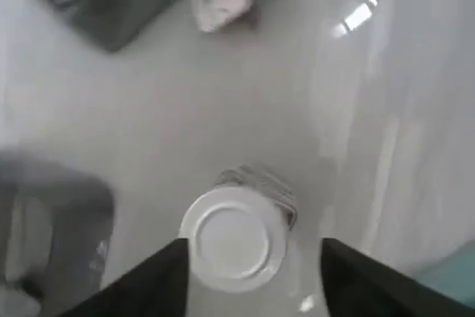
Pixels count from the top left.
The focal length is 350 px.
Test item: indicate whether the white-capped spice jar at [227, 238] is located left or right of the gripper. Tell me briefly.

Left, that's it.

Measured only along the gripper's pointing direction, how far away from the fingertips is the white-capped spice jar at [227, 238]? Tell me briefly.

Around 0.027 metres forward.

